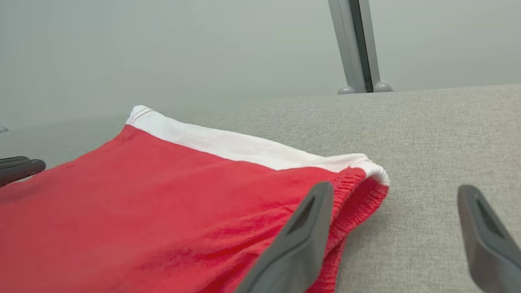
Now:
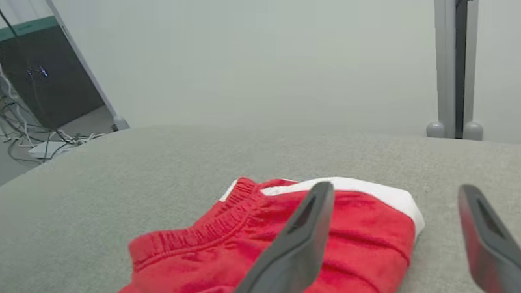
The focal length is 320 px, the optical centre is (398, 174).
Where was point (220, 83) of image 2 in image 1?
[106, 73]
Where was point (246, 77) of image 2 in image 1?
[133, 62]
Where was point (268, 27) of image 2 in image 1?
[145, 3]
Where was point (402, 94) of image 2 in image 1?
[305, 61]
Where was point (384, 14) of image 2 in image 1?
out of view
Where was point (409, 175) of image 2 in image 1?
[289, 128]
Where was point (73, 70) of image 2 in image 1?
out of view
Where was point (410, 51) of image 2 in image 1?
[304, 14]
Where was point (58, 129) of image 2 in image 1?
out of view
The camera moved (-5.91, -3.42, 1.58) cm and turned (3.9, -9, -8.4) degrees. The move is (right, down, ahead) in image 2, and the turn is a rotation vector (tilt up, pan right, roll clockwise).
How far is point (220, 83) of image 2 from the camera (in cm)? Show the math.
Match in image 1: (106, 73)
Lens distortion: too large to triangulate
Depth by eye ≈ 77.3 cm
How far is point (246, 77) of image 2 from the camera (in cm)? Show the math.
Match in image 1: (133, 62)
Lens distortion: too large to triangulate
Depth by eye ≈ 74.2 cm
